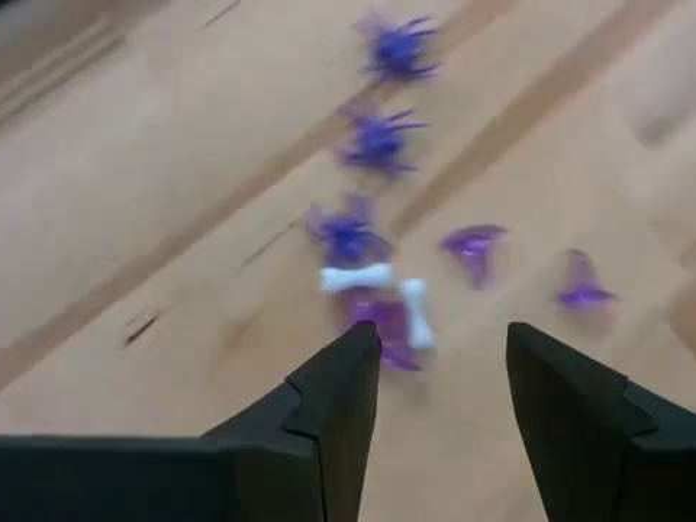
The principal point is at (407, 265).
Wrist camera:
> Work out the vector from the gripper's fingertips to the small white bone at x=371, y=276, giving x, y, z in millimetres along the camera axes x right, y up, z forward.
(-22, 15, 59)
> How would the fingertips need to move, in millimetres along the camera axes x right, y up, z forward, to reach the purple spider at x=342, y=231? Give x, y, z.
(-33, 31, 59)
